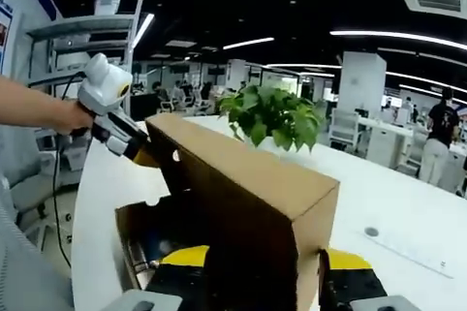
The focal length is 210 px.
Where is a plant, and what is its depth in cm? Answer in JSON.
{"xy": [265, 111], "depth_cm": 63.5}
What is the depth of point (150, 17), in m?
2.913
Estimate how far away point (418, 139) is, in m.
2.318
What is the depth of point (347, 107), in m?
5.139
